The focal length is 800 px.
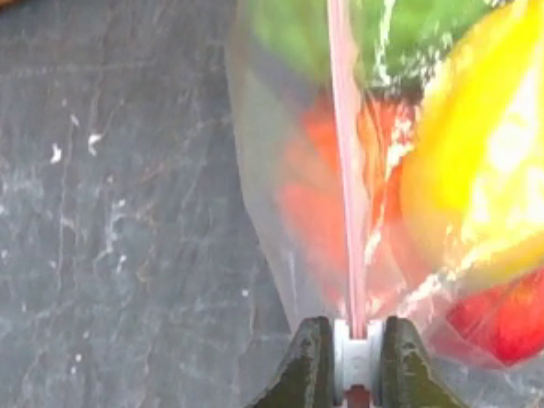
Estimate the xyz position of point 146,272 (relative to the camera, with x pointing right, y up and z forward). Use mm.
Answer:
(-68, -39, 451)

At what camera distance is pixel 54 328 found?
18.23 inches

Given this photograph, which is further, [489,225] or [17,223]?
[17,223]

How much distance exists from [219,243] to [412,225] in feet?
0.881

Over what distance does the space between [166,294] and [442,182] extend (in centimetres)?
28.7

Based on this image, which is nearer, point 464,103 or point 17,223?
point 464,103

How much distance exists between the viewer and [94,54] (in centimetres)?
48.2

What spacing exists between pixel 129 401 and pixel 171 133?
0.150 m

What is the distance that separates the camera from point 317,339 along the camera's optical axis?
0.126 metres

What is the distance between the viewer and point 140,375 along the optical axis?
0.443 meters

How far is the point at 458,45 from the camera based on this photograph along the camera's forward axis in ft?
0.606

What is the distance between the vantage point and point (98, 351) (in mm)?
452

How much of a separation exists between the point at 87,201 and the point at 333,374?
0.372 m

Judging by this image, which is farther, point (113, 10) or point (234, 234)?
point (113, 10)

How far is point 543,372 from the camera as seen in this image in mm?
379

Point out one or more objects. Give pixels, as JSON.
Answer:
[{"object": "pink zipper", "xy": [337, 65]}]

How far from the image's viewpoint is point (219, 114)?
0.452 meters

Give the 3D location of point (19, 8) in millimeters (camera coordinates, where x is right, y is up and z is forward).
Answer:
(-149, 117, 502)
